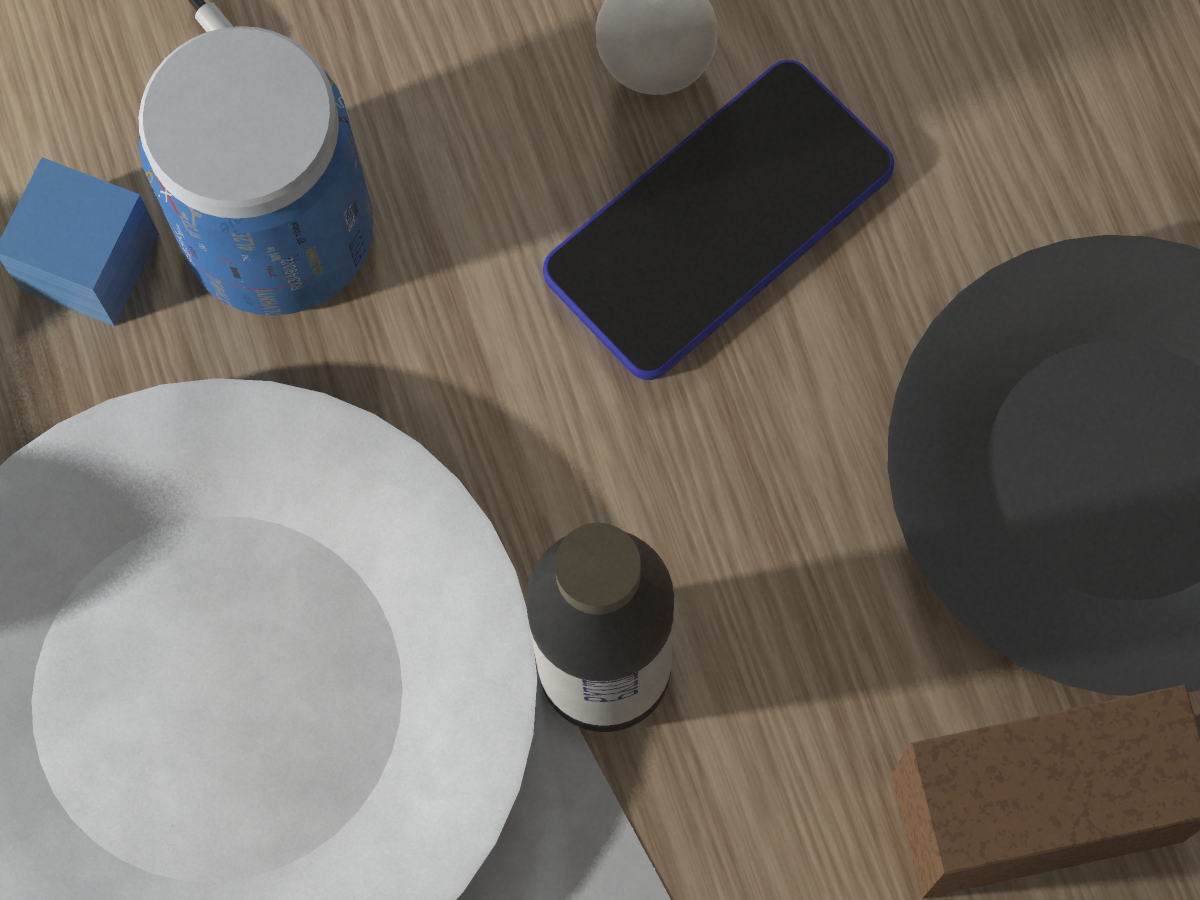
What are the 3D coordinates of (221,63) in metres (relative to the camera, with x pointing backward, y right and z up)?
(-1.009, -0.149, 0.152)

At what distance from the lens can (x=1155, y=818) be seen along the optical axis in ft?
3.163

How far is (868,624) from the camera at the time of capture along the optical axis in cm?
106.4

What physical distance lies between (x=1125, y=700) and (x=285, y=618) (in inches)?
13.49

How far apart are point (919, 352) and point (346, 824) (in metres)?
0.308

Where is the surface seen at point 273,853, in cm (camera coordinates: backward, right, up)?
(-103.7, -13.2, -16.3)

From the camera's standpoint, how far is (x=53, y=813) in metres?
1.041

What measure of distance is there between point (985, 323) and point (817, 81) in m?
0.133

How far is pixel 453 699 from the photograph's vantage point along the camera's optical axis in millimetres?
1047

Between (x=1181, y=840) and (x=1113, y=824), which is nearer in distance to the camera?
(x=1113, y=824)

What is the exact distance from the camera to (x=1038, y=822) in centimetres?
96.4

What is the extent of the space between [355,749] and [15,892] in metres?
0.146

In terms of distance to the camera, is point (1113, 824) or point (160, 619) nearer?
point (1113, 824)

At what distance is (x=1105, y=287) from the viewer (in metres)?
1.093

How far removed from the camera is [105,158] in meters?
1.130

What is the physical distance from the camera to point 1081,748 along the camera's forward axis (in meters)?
0.972
